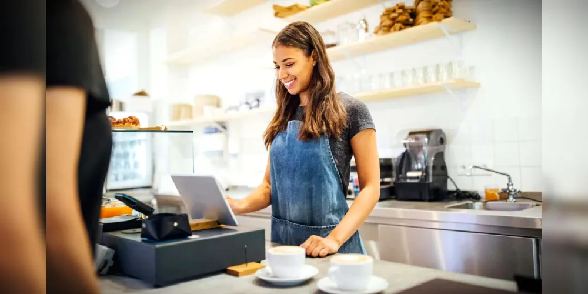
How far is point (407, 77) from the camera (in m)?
2.73
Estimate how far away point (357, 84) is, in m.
2.96
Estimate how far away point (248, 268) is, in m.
0.96
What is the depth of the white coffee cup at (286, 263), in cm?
87.8
